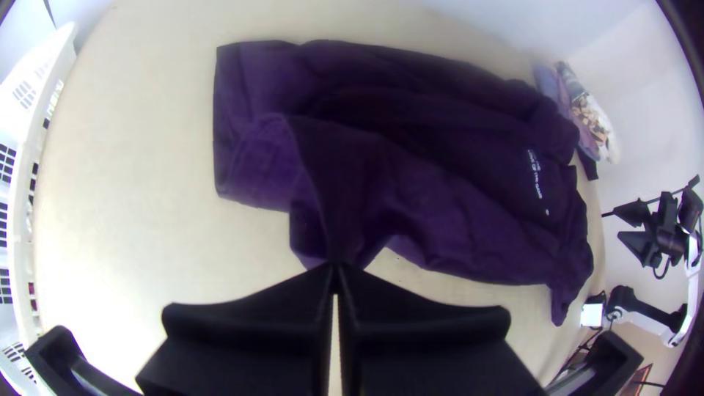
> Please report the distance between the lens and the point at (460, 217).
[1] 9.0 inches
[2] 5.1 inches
[1]
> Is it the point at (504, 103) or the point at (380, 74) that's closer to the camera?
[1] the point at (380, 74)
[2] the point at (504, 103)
[1]
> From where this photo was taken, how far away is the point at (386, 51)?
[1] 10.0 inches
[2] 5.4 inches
[1]
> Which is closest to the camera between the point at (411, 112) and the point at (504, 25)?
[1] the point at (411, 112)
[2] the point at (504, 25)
[1]
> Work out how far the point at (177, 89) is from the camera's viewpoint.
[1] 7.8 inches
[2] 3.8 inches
[1]
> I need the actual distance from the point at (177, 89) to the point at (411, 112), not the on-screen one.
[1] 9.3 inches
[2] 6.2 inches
[1]
